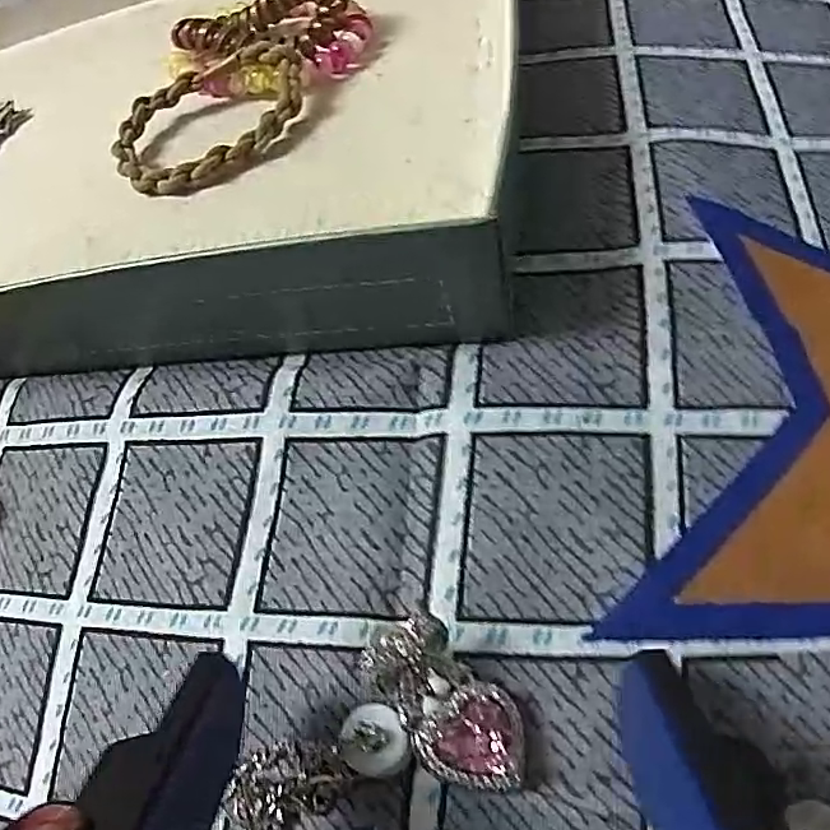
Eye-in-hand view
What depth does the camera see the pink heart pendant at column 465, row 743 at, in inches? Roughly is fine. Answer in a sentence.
The camera sees the pink heart pendant at column 465, row 743 at a depth of 5 inches.
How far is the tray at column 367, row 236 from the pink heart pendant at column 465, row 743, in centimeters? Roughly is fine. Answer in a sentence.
The estimated distance from the pink heart pendant at column 465, row 743 to the tray at column 367, row 236 is 9 centimeters.
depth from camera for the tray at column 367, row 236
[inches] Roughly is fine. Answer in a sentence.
Along the camera's viewing axis, the tray at column 367, row 236 is 5 inches out.
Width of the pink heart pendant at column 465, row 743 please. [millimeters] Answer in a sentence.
The pink heart pendant at column 465, row 743 has a width of 18 millimeters.
